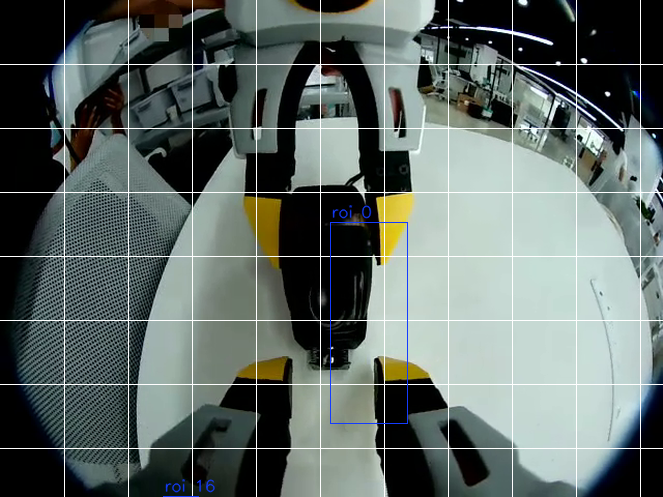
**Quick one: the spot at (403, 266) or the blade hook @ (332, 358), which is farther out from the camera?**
spot at (403, 266)

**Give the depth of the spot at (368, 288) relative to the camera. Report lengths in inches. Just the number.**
4.0

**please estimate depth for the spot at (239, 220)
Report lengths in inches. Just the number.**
8.6

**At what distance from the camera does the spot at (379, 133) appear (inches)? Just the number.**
3.6

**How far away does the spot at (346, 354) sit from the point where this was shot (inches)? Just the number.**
5.0

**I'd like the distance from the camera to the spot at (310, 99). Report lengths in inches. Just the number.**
28.4

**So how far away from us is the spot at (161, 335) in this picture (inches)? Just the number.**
5.5

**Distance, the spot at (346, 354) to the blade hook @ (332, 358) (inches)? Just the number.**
0.4

